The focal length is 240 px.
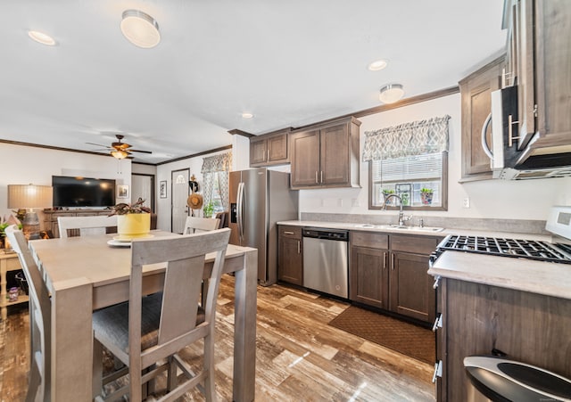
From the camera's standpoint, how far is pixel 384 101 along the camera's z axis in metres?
2.57

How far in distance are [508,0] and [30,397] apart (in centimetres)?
348

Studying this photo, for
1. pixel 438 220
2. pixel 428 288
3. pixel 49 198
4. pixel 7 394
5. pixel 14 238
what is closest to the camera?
pixel 14 238

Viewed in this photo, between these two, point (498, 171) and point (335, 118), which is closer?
point (498, 171)

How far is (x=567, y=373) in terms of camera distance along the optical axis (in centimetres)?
83

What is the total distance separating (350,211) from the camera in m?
3.45

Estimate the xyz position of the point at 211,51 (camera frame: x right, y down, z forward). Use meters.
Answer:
(-0.61, -1.25, 2.01)

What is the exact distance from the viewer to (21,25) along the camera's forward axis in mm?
1714

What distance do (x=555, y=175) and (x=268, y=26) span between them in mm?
2350

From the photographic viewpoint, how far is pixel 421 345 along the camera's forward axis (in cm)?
204

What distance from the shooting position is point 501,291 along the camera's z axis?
3.08 feet

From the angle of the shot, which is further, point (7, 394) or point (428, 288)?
point (428, 288)

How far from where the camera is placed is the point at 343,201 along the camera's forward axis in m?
3.52

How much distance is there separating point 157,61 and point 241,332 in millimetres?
2331

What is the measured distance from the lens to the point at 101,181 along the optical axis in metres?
6.07

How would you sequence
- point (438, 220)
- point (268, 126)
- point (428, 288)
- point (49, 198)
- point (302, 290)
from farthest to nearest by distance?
point (49, 198) → point (268, 126) → point (302, 290) → point (438, 220) → point (428, 288)

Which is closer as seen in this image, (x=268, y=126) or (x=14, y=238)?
(x=14, y=238)

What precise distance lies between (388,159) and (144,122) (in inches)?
147

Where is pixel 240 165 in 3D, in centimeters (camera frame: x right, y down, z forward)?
(-79, -62, 422)

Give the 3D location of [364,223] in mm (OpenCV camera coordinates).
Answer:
(1075, 304, 3285)

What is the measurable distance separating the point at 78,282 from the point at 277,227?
2.78 meters

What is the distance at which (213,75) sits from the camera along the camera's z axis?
7.86ft

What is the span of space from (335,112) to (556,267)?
2826 millimetres
